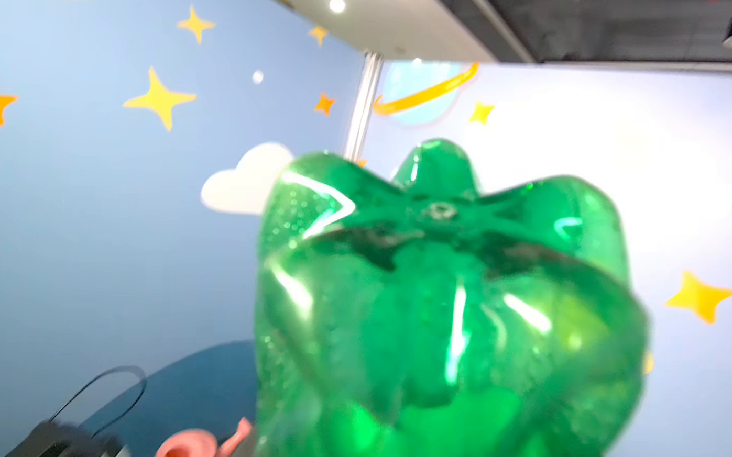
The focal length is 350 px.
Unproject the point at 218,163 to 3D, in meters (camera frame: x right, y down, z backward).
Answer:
(-0.296, -0.127, -0.741)

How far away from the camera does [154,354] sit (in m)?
0.770

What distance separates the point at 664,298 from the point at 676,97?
28.5 centimetres

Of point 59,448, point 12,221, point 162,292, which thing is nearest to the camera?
point 59,448

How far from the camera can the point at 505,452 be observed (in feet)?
0.190

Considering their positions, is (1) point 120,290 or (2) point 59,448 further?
(1) point 120,290

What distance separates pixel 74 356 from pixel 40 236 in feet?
0.699

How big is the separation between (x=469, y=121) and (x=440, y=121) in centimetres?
7.2

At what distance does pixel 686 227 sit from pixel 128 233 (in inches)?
36.07

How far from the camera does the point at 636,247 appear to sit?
0.507 metres

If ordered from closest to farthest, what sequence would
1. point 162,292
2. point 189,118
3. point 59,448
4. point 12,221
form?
point 59,448
point 12,221
point 189,118
point 162,292

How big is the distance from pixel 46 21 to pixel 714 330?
3.383ft

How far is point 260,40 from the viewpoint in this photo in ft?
2.381

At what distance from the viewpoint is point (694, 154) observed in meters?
0.461

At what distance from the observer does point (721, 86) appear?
1.451ft

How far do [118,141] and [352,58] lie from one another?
529 mm

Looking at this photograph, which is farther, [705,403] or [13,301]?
[13,301]

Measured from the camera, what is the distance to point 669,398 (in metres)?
0.478

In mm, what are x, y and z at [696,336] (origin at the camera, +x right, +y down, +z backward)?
(466, 144, -458)

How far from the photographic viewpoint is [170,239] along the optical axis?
0.724 m

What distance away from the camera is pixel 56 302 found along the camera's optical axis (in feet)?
2.111

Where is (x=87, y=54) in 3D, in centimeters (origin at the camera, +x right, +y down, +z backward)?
(-42.9, -25.5, -57.3)
